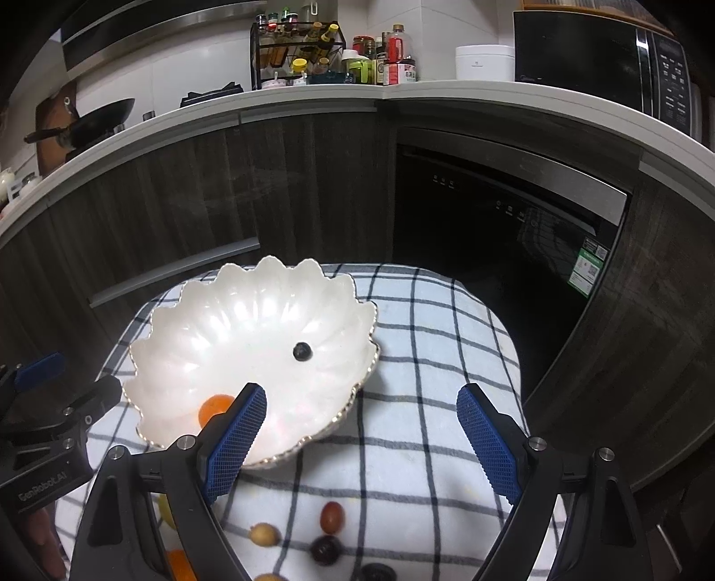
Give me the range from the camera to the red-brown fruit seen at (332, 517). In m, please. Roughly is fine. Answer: Approximately 0.17 metres.
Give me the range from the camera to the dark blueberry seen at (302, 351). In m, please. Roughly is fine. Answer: Approximately 0.30 metres.
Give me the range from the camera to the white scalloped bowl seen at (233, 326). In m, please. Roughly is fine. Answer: Approximately 0.35 metres.
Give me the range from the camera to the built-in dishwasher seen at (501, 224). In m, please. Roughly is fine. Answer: Approximately 0.46 metres.
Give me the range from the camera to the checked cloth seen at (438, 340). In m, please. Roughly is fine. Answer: Approximately 0.33 metres.
